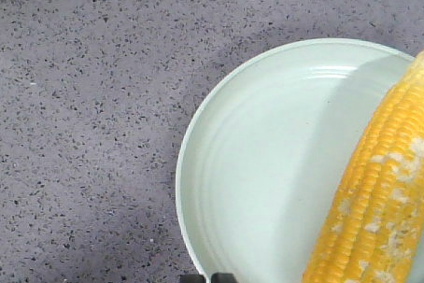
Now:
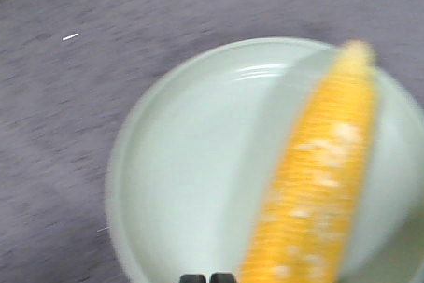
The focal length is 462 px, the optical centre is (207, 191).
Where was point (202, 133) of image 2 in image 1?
[266, 131]
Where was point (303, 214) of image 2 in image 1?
[376, 229]
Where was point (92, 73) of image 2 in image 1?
[157, 61]
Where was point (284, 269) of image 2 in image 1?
out of view
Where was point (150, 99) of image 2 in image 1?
[219, 94]
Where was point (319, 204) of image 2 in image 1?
[396, 220]
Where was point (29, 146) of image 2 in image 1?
[92, 132]
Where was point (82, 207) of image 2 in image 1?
[142, 198]
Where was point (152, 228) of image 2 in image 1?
[213, 226]
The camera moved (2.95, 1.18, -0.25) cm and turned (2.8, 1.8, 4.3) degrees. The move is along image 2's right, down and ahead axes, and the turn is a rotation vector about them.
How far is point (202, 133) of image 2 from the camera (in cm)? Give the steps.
Match in image 1: (266, 131)
Lens distortion: small
With the camera's turn undone = (266, 131) rotated by (-2.8, -1.8, -4.3) degrees = (247, 150)
Disparity in x = 247 − 202 = 45 px
Pixels from centre = 247 − 207 = 40 px
Depth = (focal length × move right − pixels from centre × move ahead) / disparity = (462 × 2.95 − 40 × (-0.25)) / 45 = (1362.9 − (-10)) / 45 = 1372.9 / 45 = 30.5 cm
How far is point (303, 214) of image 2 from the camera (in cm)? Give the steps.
Match in image 1: (376, 229)
Lens distortion: small
With the camera's turn undone = (376, 229) rotated by (-2.8, -1.8, -4.3) degrees = (364, 239)
Disparity in x = 364 − 303 = 61 px
Pixels from centre = 364 − 207 = 157 px
Depth = (focal length × move right − pixels from centre × move ahead) / disparity = (462 × 2.95 − 157 × (-0.25)) / 61 = (1362.9 − (-39.25)) / 61 = 1402.15 / 61 = 23.0 cm
